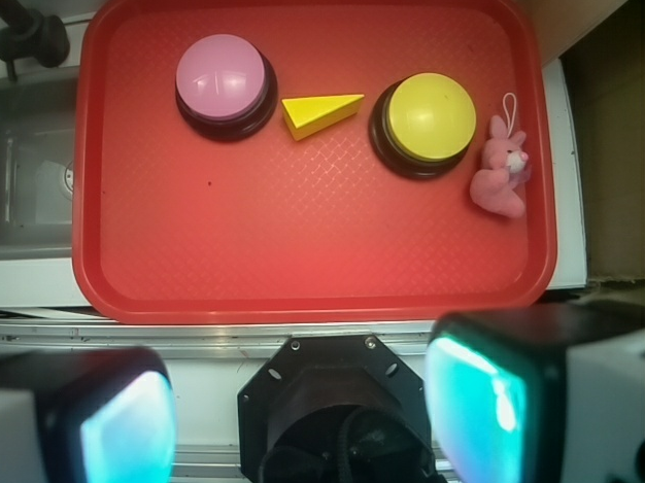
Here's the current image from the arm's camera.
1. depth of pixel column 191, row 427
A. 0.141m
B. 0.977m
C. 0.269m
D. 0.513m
C.
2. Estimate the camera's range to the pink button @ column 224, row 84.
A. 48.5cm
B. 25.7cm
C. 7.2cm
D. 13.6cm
B.
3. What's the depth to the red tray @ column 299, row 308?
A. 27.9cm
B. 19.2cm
A.
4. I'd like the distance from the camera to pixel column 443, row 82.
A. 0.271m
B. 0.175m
A.
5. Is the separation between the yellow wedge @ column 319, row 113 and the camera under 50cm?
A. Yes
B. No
A.
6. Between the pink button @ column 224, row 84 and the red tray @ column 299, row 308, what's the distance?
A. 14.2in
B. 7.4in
B.
